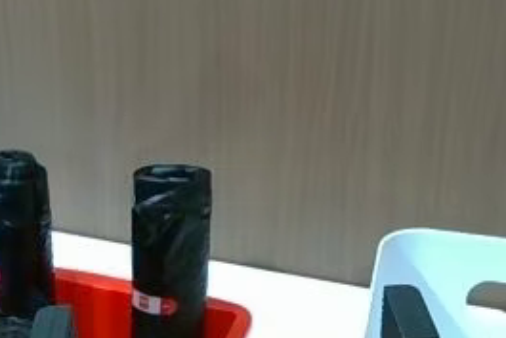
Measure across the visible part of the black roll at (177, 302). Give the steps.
True size ≈ 4.2 cm
Edge pixels: (132, 302), (205, 302)
Size in the image = 205 − 132 = 73 px
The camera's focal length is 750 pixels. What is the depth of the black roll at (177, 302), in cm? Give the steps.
Depth = focal length × true size ÷ size in the image = 750 × 4.2 ÷ 73 = 43.2 cm
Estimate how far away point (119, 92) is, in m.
0.63
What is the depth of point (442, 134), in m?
0.55
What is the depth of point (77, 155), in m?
0.66
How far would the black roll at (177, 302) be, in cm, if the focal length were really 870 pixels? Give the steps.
Depth = focal length × true size ÷ size in the image = 870 × 4.2 ÷ 73 = 50.1 cm
